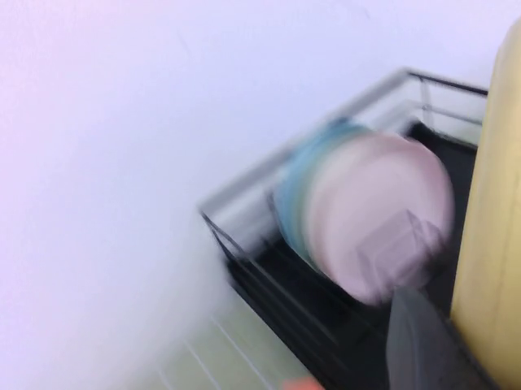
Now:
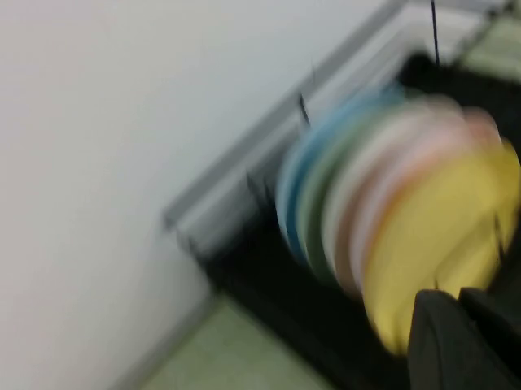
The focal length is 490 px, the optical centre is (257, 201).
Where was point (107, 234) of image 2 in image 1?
[161, 208]
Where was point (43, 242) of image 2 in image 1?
[119, 199]
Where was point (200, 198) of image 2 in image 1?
[231, 203]
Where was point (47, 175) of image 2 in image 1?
[133, 151]
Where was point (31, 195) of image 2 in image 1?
[120, 161]
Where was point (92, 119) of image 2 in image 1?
[168, 120]
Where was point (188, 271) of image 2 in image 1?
[213, 262]
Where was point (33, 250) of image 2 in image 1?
[111, 203]
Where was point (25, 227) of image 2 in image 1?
[111, 183]
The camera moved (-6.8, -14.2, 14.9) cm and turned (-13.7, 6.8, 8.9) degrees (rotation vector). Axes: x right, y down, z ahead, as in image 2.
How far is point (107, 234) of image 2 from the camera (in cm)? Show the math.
In image 1: (161, 208)
Lens distortion: small
With the camera's turn undone = (161, 208) rotated by (13.7, -6.8, -8.9) degrees = (89, 108)
Shift in y = 108 - 234 = -126 px
Pixels from centre = 108 - 201 = -93 px
Depth = (focal length * move down - pixels from centre * move ahead) / shift = (490 * (-14.2) - (-93) * 14.9) / (-126) = (-6958 - (-1385.7)) / (-126) = -5572.3 / (-126) = 44.2 cm
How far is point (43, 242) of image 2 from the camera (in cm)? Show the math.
In image 1: (119, 199)
Lens distortion: small
With the camera's turn undone = (119, 199) rotated by (13.7, -6.8, -8.9) degrees = (41, 105)
Shift in y = 105 - 242 = -137 px
Pixels from centre = 105 - 201 = -96 px
Depth = (focal length * move down - pixels from centre * move ahead) / shift = (490 * (-14.2) - (-96) * 14.9) / (-137) = (-6958 - (-1430.4)) / (-137) = -5527.6 / (-137) = 40.3 cm
